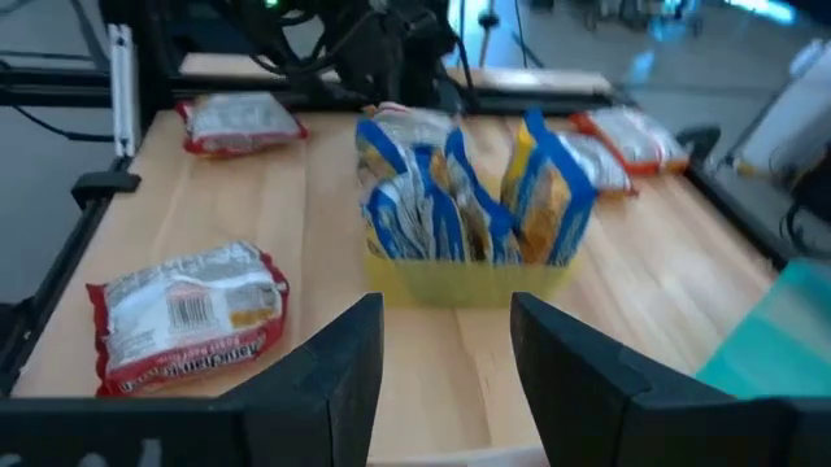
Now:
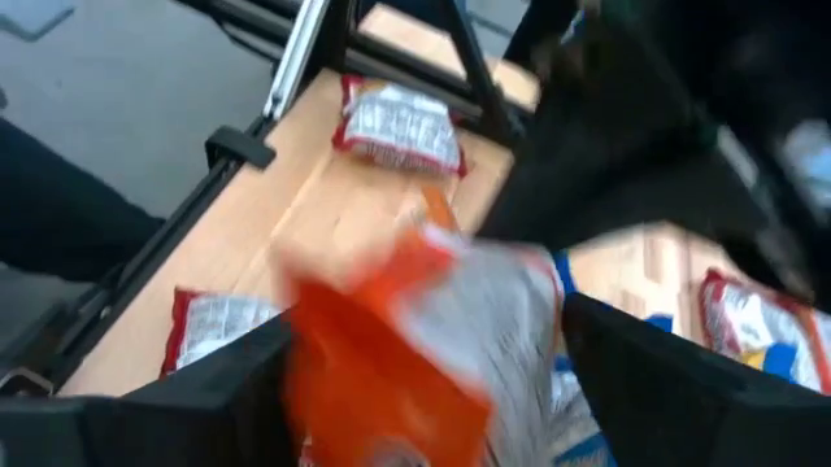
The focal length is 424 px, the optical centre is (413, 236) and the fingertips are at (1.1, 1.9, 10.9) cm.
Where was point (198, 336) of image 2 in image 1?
[119, 302]
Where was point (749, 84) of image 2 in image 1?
out of view
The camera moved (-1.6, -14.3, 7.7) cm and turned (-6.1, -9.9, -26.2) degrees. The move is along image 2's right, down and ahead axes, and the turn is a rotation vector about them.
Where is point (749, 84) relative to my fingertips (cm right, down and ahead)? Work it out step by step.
Match in image 1: out of view, so can't triangulate
Depth by eye ≈ 10.4 cm
Right of the camera ≈ 8.4 cm
Down from the camera ≈ -3.8 cm
Offset = (right, down, depth) - fingertips = (8.4, -3.8, 10.4) - (1.1, 1.9, 10.9) = (7.3, -5.7, -0.5) cm
Between the fingers? no
